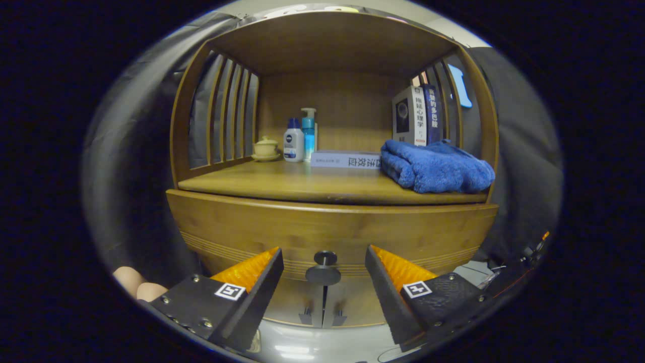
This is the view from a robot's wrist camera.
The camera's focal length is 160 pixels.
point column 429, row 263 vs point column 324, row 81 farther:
point column 324, row 81
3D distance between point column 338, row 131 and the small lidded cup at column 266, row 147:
30.7 centimetres
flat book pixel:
column 345, row 160
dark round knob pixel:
column 324, row 258
